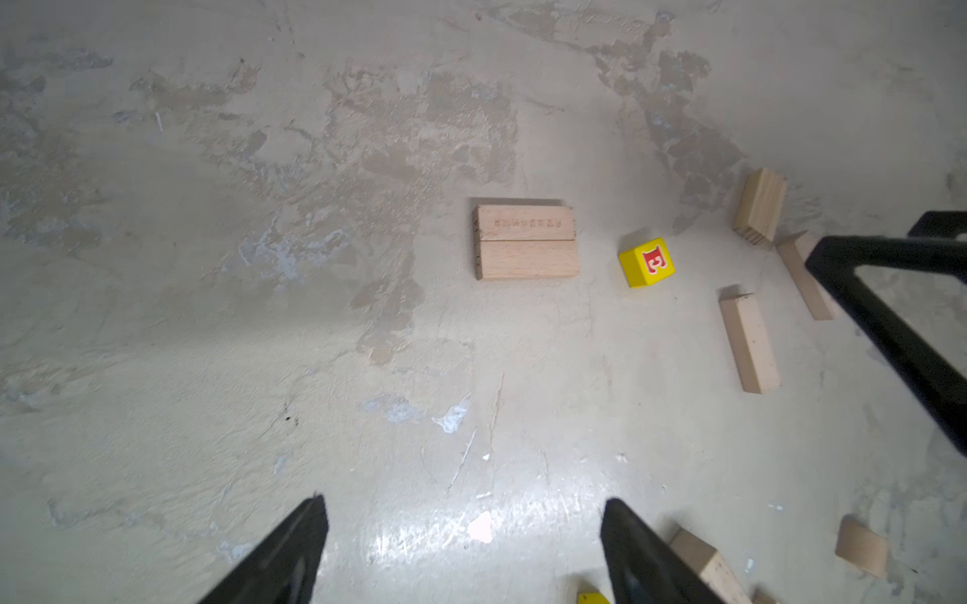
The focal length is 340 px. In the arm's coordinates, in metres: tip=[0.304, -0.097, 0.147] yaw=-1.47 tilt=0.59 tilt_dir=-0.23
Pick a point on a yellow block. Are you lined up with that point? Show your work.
Yellow block: pixel (646, 260)
Where the gripper would land: (416, 392)
Offset right in the picture ≈ 0.173 m
Offset up in the picture ≈ 0.087 m
Picture right, in the arm's axes = (cos(yaw), sin(yaw)) = (cos(-1.47), sin(-1.47)) = (0.101, -0.995)
Picture up, in the arm's axes = (-sin(yaw), cos(yaw)) = (0.995, 0.101)
Move = offset right × picture right + offset up × picture up = 0.173 × (0.101, -0.995) + 0.087 × (0.995, 0.101) = (0.104, -0.163) m
Target = tip + move = (0.304, -0.097) + (0.104, -0.163) = (0.408, -0.260) m
Length of the move = √(0.104² + (-0.163)²) = 0.193 m
Lined up (within 0.02 m)? 0.193 ≥ 0.02, so no
